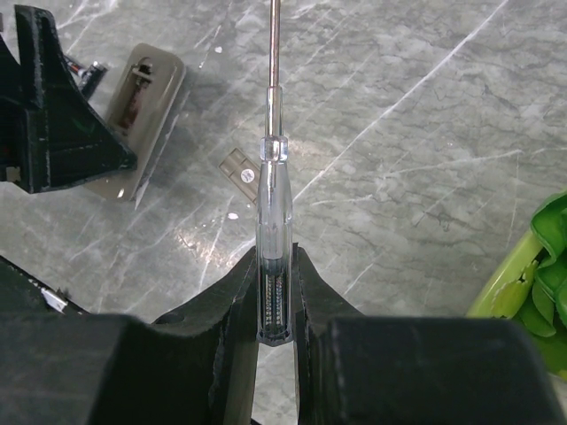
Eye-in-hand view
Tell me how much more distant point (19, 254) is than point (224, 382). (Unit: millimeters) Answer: Roughly 262 millimeters.
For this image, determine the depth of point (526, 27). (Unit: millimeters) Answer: Roughly 246 millimeters.
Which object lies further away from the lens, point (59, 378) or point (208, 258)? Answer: Point (208, 258).
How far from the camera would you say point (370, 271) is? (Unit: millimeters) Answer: Roughly 256 millimeters.
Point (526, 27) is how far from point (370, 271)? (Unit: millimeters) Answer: Roughly 207 millimeters.
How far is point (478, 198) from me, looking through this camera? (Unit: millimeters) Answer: Roughly 244 millimeters.
